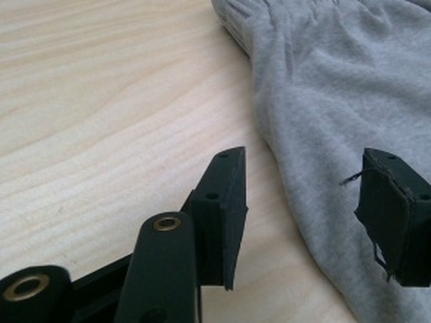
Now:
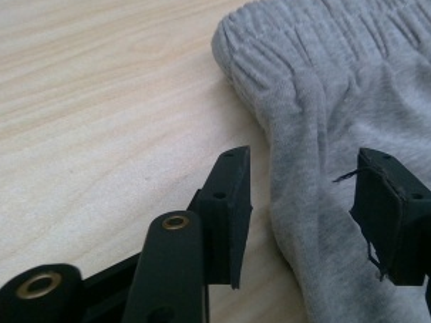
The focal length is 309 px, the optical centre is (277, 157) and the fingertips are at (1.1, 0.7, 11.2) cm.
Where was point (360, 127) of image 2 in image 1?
[318, 52]
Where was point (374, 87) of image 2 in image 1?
[328, 24]
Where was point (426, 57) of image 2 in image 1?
[366, 6]
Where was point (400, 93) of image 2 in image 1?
[347, 30]
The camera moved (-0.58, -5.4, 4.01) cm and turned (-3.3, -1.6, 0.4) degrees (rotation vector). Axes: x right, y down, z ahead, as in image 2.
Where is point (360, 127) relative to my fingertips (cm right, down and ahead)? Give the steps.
Same point in image 1: (318, 52)
Lens distortion: small
Corrected for the turn = (318, 52) rotated by (3.3, 1.6, -0.4) degrees = (327, 31)
Disparity in y = 31 − 127 = -96 px
Pixels from centre = 31 − 157 = -126 px
Depth = (focal length × move down − pixels from centre × move ahead) / disparity = (309 × (-5.4) − (-126) × 4.01) / (-96) = (-1668.6 − (-505.26)) / (-96) = -1163.34 / (-96) = 12.1 cm
Right of the camera = (x − centre x) × depth / focal length = (360 − 277) × 12.1 / 309 = 3.3 cm
Down from the camera = (y − centre y) × depth / focal length = (127 − 157) × 12.1 / 309 = -1.2 cm
From the fingertips = (right, down, depth) − fingertips = (3.3, -1.2, 12.1) − (1.1, 0.7, 11.2) = (2.2, -1.9, 0.9) cm
Would closing now pinch that exact spot? maybe
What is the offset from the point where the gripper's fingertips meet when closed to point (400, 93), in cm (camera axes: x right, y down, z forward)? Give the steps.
Same point in image 1: (347, 30)
Lens distortion: small
Corrected for the turn = (347, 30) rotated by (3.3, 1.6, -0.4) degrees = (357, 7)
Disparity in y = 7 − 93 = -86 px
Pixels from centre = 7 − 157 = -150 px
Depth = (focal length × move down − pixels from centre × move ahead) / disparity = (309 × (-5.4) − (-150) × 4.01) / (-86) = (-1668.6 − (-601.5)) / (-86) = -1067.1 / (-86) = 12.4 cm
Right of the camera = (x − centre x) × depth / focal length = (400 − 277) × 12.4 / 309 = 4.9 cm
Down from the camera = (y − centre y) × depth / focal length = (93 − 157) × 12.4 / 309 = -2.6 cm
From the fingertips = (right, down, depth) − fingertips = (4.9, -2.6, 12.4) − (1.1, 0.7, 11.2) = (3.8, -3.3, 1.2) cm
Would closing now pinch that exact spot? no
